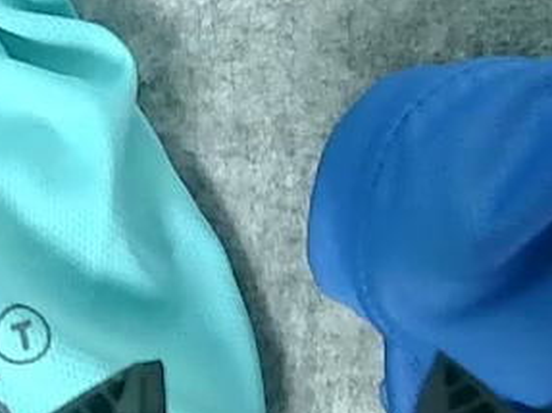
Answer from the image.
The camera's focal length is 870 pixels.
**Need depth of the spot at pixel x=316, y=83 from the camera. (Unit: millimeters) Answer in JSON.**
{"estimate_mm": 209}

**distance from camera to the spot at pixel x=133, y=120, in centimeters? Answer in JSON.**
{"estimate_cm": 19.5}

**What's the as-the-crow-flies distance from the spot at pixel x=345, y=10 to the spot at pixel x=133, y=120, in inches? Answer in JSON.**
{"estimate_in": 2.2}

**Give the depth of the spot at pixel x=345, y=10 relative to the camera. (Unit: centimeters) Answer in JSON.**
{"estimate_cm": 20.8}

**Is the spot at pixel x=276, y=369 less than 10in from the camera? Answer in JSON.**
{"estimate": true}

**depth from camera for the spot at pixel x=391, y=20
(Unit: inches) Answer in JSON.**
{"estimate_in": 8.2}

